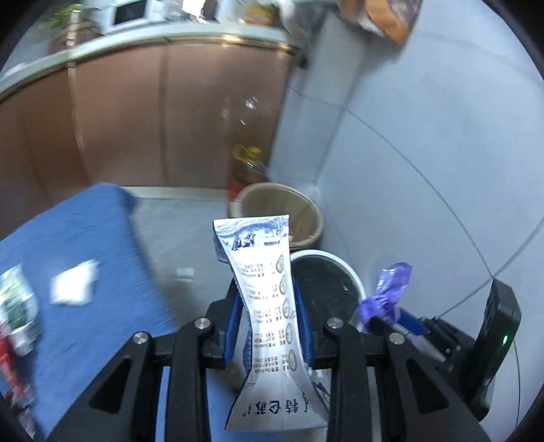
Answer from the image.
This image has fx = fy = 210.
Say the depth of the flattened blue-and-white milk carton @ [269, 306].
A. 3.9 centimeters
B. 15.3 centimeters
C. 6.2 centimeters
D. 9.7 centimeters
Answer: D
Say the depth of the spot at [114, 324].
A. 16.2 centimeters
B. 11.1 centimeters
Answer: A
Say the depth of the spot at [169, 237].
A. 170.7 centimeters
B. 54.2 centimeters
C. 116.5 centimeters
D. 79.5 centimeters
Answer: D
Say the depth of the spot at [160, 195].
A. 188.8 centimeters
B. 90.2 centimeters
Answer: B
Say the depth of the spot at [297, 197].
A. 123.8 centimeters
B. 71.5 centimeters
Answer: B
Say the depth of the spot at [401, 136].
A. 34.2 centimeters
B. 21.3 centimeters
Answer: A
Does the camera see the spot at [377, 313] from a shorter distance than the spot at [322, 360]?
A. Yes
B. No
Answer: B
